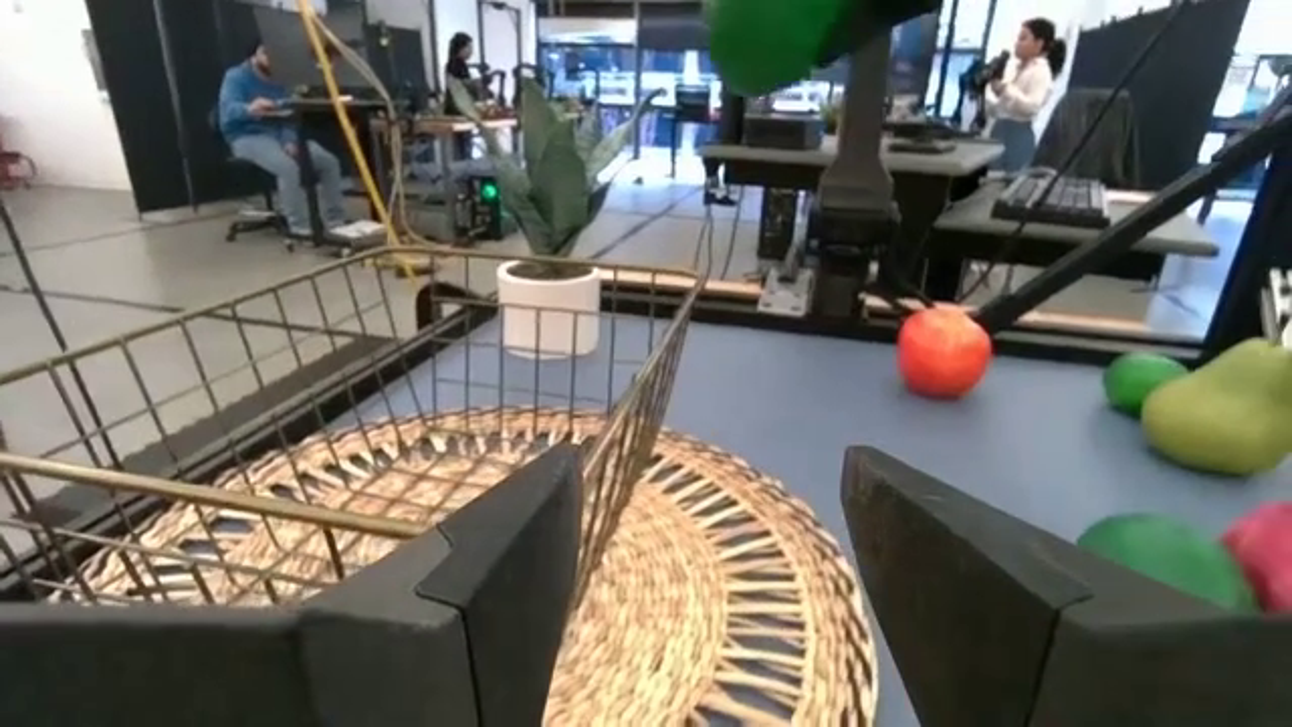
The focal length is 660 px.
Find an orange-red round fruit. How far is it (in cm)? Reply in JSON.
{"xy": [943, 342], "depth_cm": 52.3}
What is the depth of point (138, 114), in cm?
432.1
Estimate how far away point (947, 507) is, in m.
0.08
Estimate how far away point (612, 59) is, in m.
4.78
